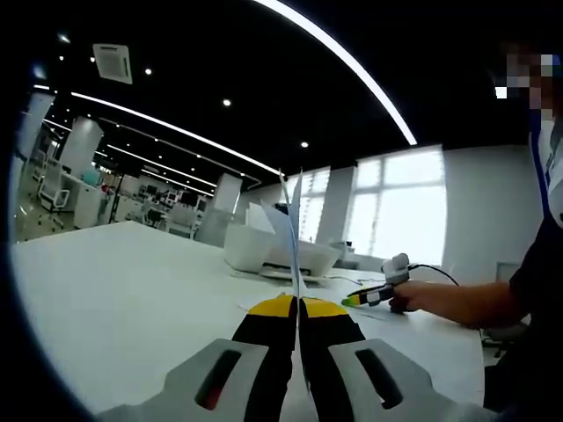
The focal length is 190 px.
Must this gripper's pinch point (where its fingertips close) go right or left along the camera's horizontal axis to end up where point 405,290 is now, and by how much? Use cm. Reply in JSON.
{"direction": "right", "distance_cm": 27.3}

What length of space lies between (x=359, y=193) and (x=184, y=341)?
10.924 feet

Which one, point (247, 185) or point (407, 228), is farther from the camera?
point (247, 185)

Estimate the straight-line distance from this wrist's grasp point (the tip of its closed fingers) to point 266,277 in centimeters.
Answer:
48.7

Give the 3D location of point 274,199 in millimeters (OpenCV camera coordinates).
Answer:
(-561, -338, 5455)

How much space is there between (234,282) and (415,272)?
7.834ft

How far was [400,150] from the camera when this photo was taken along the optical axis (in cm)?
265.5

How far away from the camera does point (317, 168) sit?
14.281 ft

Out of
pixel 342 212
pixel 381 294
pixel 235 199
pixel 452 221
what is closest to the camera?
pixel 381 294

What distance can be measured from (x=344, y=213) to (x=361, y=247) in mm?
726

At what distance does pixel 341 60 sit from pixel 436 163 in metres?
2.002

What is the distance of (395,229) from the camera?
2413mm

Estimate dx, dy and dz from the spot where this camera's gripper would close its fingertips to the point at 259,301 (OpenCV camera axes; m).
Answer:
(-0.064, 0.127, 0.203)

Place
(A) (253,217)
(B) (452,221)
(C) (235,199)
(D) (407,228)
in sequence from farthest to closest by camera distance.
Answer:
1. (C) (235,199)
2. (D) (407,228)
3. (B) (452,221)
4. (A) (253,217)

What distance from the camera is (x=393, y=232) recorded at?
95.27 inches

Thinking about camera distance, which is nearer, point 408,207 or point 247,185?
point 408,207

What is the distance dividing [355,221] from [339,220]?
32.2 cm

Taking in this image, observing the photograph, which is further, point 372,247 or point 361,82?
point 372,247

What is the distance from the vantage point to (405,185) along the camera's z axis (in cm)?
247.8

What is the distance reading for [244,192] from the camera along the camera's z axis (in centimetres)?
644.9

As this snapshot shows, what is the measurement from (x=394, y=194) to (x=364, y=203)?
1.890 feet

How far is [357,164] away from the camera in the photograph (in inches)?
133.74

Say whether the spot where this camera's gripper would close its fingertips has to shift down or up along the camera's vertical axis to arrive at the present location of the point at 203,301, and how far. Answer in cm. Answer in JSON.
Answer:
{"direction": "down", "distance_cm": 9.2}

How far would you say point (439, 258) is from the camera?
68.50 inches

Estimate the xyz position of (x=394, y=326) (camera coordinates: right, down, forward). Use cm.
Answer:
(20.0, 23.1, 27.3)

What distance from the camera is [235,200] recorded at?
5843 millimetres

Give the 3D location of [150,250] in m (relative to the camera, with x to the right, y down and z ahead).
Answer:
(-0.399, 0.110, 0.392)
